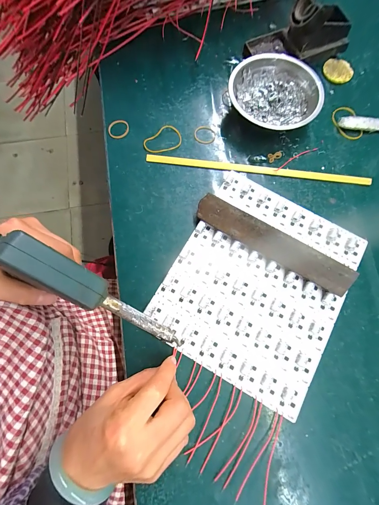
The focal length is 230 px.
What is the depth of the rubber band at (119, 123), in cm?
33.9
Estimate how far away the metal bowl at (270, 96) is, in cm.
33.4
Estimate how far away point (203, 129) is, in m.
0.34
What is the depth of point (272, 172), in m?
0.32
